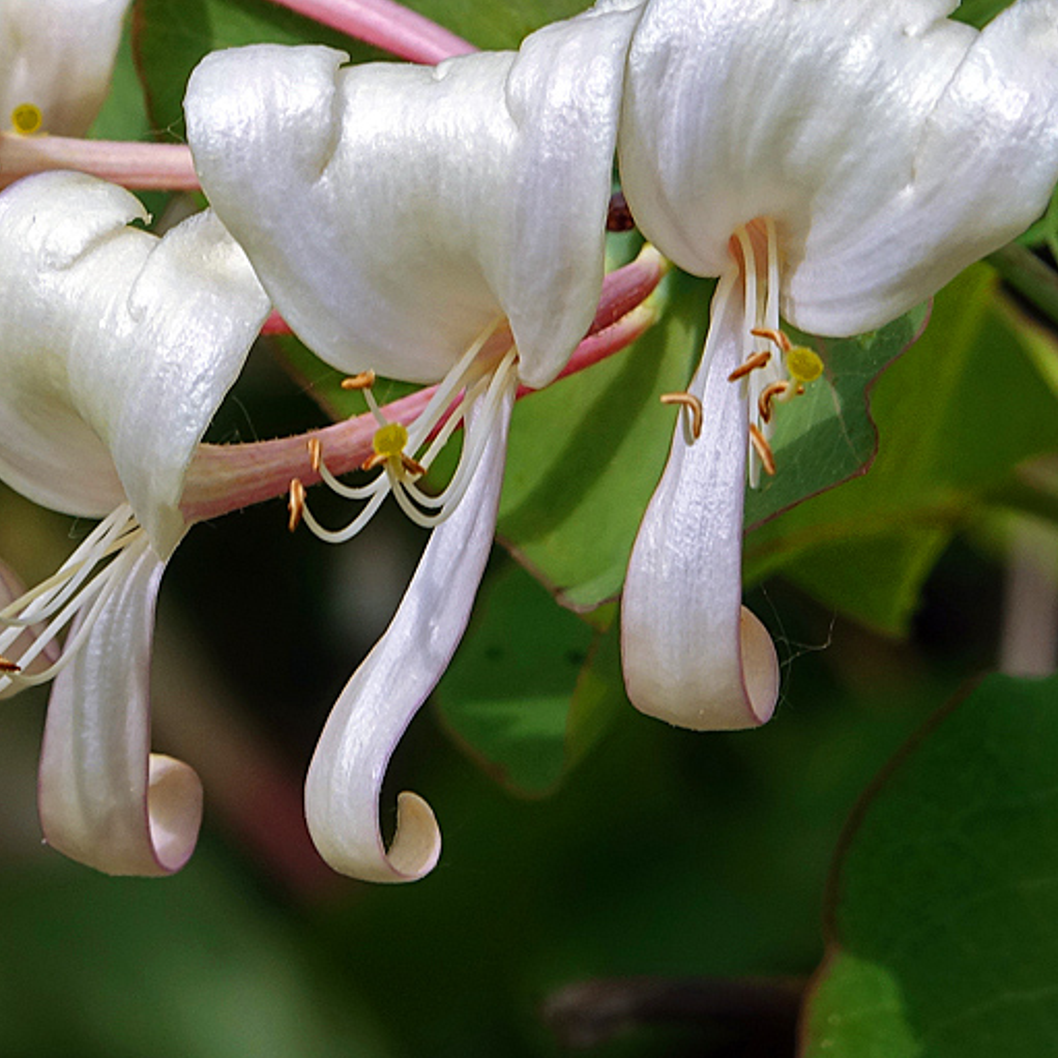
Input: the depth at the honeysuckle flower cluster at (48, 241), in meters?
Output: 0.12 meters
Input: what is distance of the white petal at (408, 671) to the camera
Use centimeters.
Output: 12 centimeters
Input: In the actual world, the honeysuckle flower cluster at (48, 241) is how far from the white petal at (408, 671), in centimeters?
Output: 2 centimeters
